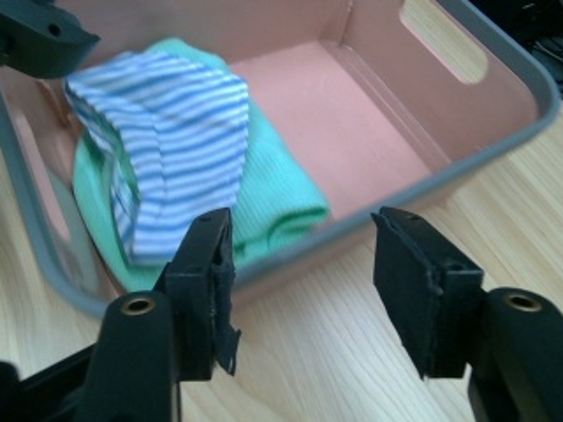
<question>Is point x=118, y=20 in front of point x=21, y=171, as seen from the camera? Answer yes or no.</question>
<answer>No</answer>
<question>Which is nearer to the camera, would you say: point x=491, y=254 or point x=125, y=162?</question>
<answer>Point x=125, y=162</answer>
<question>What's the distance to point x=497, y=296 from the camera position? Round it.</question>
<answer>7 centimetres</answer>
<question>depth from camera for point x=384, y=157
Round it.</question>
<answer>28 centimetres</answer>
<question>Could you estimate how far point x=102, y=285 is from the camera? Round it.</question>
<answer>21 centimetres</answer>
